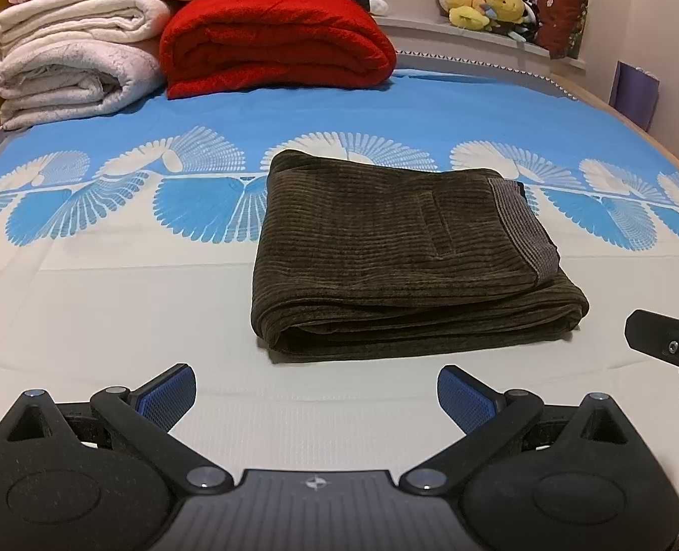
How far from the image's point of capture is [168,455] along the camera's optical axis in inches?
2.46

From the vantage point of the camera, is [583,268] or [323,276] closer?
[323,276]

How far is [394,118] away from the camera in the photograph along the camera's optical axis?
71.6cm

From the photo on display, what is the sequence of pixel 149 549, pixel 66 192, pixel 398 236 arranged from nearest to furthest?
pixel 149 549 → pixel 398 236 → pixel 66 192

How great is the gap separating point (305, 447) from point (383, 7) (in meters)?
1.441

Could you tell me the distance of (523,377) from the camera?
298mm

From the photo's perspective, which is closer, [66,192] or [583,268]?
[583,268]

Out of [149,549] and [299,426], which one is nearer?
[149,549]

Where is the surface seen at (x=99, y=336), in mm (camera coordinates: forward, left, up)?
(304, 231, -59)

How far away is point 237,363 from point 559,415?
26.4 centimetres

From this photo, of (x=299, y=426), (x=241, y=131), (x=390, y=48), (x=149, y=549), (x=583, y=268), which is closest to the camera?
(x=149, y=549)

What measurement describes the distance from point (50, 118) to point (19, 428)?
1089 mm

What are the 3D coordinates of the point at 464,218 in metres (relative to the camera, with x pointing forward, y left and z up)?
(0.369, -0.130, 0.059)

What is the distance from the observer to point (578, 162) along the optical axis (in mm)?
649

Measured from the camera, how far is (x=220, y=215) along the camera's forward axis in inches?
17.63

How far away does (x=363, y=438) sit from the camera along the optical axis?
25.8cm

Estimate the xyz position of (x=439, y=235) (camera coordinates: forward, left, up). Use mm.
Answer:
(350, -97, 39)

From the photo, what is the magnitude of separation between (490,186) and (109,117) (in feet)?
2.821

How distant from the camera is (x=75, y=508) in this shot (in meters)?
0.040

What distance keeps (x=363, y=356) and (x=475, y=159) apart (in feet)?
1.497

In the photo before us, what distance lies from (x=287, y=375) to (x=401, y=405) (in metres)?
0.095

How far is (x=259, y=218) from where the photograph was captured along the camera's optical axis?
44.5 cm

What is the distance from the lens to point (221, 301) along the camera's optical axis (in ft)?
1.138
